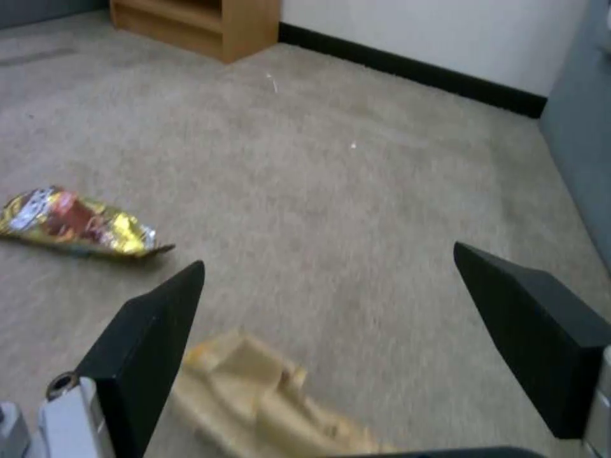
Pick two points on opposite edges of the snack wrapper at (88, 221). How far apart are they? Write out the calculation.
Actual span ≈ 5.8 cm
Endpoints: (81, 254), (93, 200)
Apparent span = √((93 - 81)² + (254 - 200)²) = 55 px
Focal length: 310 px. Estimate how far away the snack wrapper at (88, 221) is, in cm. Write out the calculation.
Distance = focal length · actual span / apparent span = 310 · 5.8 / 55 = 32.7 cm
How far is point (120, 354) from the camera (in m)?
0.077
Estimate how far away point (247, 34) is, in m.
0.900
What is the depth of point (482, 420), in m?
0.267
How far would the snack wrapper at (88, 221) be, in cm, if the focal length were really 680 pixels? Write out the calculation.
Distance = focal length · actual span / apparent span = 680 · 5.8 / 55 = 71.7 cm
